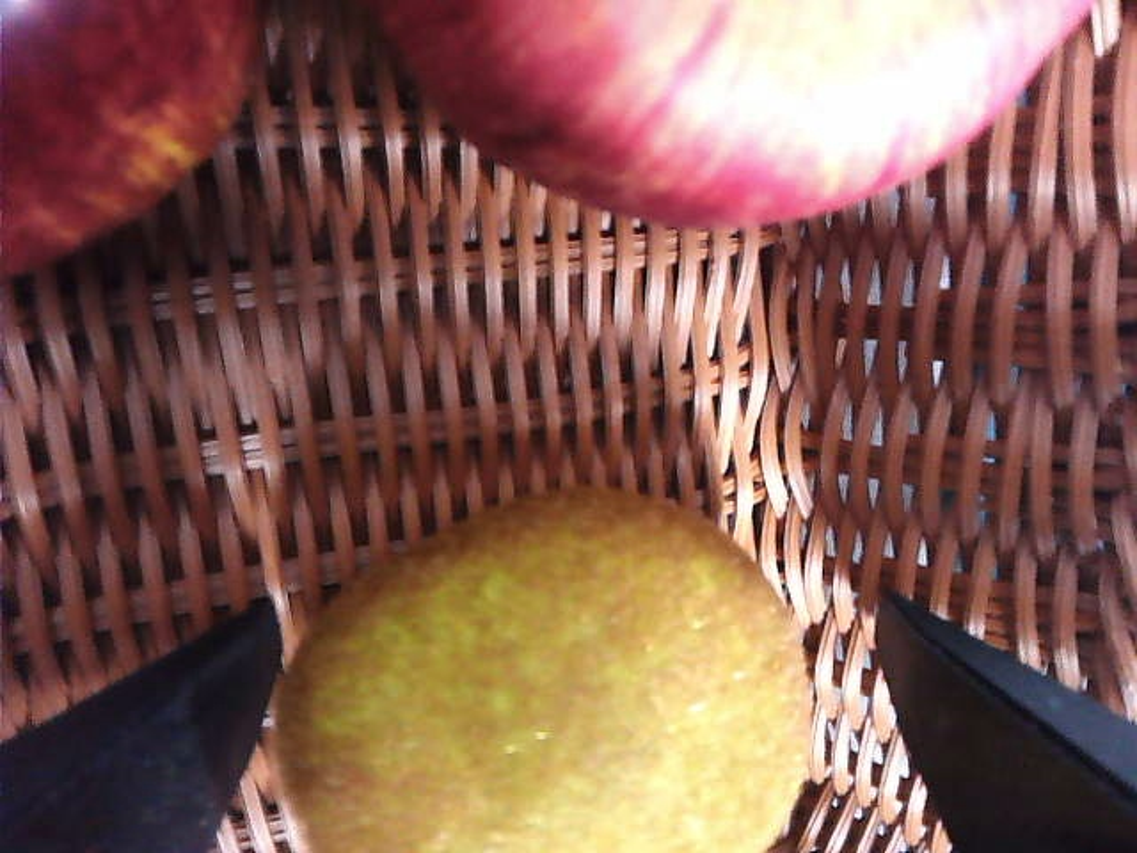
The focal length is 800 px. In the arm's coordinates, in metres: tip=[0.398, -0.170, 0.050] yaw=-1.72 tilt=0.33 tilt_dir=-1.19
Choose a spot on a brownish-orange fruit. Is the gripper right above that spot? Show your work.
Brownish-orange fruit: pixel (542, 683)
Going straight down, the gripper lands at: (588, 621)
Offset right in the image ≈ -0.012 m
Offset up in the image ≈ 0.003 m
Image right, in the arm's axes = (cos(yaw), sin(yaw)) = (cos(-1.72), sin(-1.72)) = (-0.149, -0.989)
Image up, in the arm's axes = (-sin(yaw), cos(yaw)) = (0.989, -0.149)
Move = offset right × image right + offset up × image up = -0.012 × (-0.149, -0.989) + 0.003 × (0.989, -0.149) = (0.005, 0.011) m
Goal = tip + move = (0.398, -0.170) + (0.005, 0.011) = (0.403, -0.159) m
Length of the move = √(0.005² + 0.011²) = 0.012 m
Lined up (within 0.02 m)? 0.012 < 0.02, so yes
